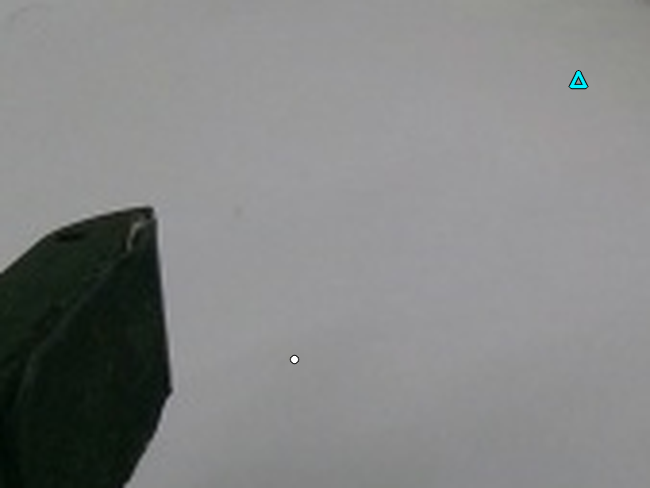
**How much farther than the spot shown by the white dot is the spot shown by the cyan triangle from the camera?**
7.0 centimeters.

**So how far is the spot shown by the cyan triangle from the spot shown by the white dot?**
13.6 centimeters.

